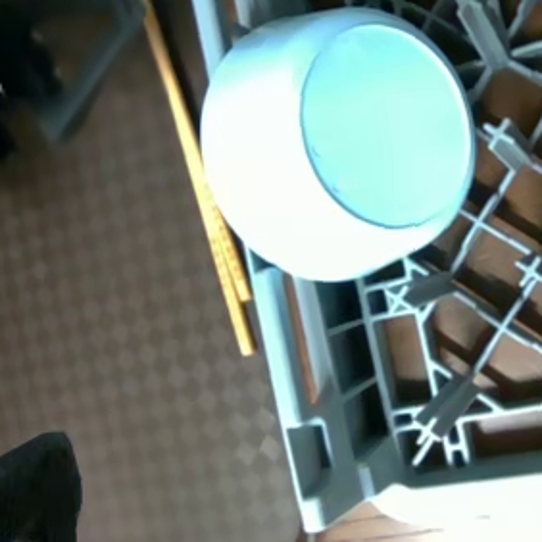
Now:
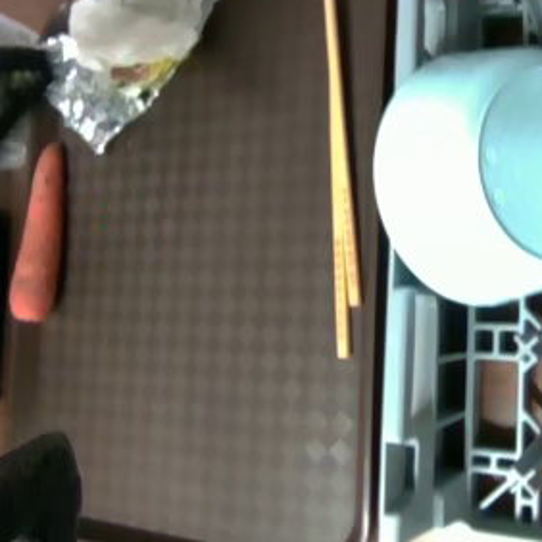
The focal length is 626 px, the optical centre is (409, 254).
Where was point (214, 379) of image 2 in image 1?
[127, 410]
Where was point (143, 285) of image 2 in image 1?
[29, 335]
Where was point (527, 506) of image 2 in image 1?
[457, 451]
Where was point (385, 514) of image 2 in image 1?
[304, 499]
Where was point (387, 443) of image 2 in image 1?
[288, 429]
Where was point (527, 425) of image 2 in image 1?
[438, 373]
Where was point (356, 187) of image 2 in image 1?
hidden
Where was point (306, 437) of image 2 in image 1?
[233, 442]
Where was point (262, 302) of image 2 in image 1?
[154, 320]
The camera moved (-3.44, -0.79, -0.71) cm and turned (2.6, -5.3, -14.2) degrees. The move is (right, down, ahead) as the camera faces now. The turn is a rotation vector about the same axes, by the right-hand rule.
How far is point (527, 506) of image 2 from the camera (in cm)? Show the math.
Same point in image 1: (457, 451)
Lens distortion: small
Corrected for the turn = (457, 451) rotated by (-2.6, 5.3, 14.2) degrees = (462, 497)
Disparity in x = 462 − 527 = -65 px
Pixels from centre = 462 − 409 = 53 px
Depth = (focal length × move right − pixels from centre × move ahead) / disparity = (626 × (-3.44) − 53 × (-0.71)) / (-65) = (-2153.44 − (-37.63)) / (-65) = -2115.81 / (-65) = 32.6 cm
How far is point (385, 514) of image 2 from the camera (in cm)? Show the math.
Same point in image 1: (304, 499)
Lens distortion: small
Corrected for the turn = (304, 499) rotated by (-2.6, 5.3, 14.2) degrees = (301, 501)
Disparity in x = 301 − 385 = -84 px
Pixels from centre = 301 − 409 = -108 px
Depth = (focal length × move right − pixels from centre × move ahead) / disparity = (626 × (-3.44) − (-108) × (-0.71)) / (-84) = (-2153.44 − 76.68) / (-84) = -2230.12 / (-84) = 26.5 cm
